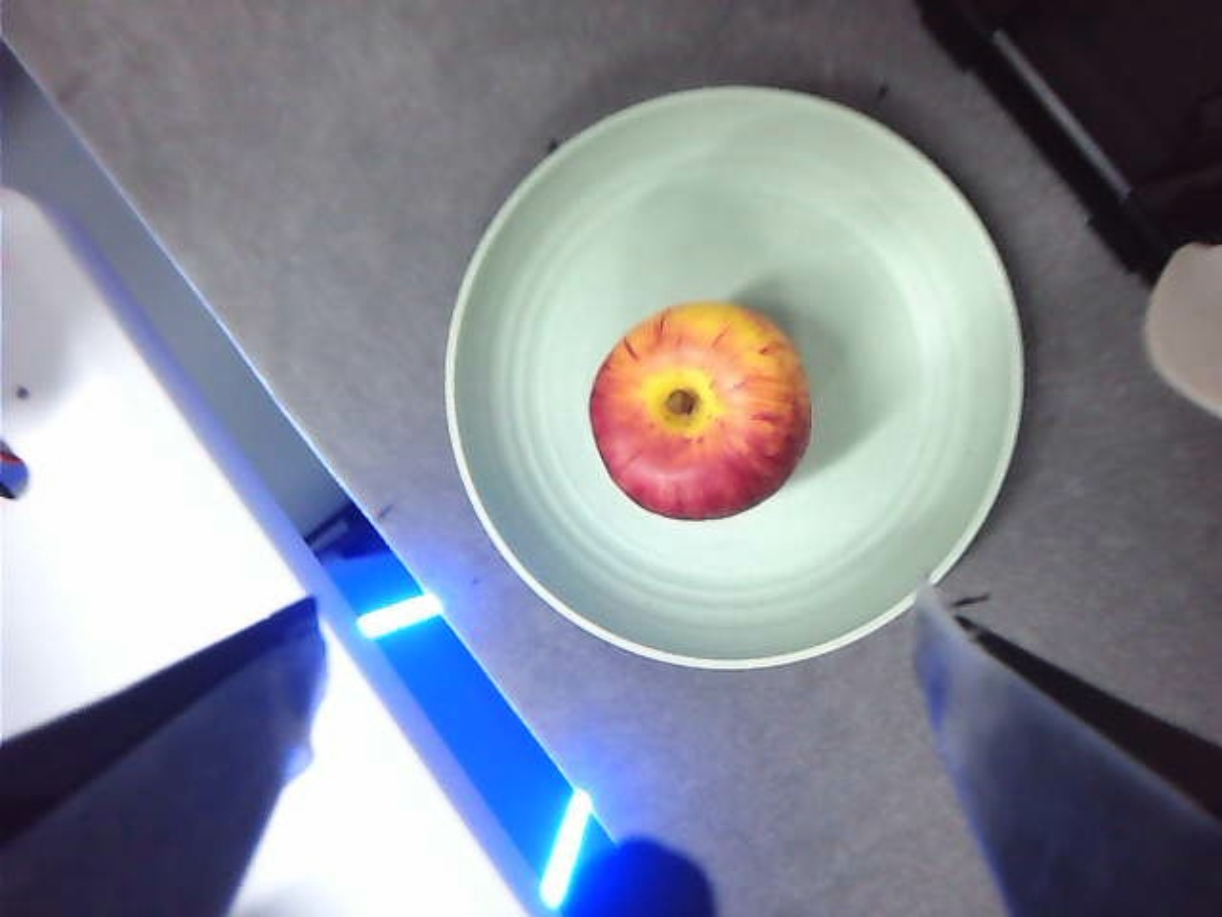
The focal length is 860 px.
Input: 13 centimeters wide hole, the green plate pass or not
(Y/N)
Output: N
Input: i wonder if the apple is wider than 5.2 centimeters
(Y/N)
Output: Y
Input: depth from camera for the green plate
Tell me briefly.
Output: Close to 30.4 centimeters.
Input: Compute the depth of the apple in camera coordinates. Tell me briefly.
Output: 25.7 centimeters.
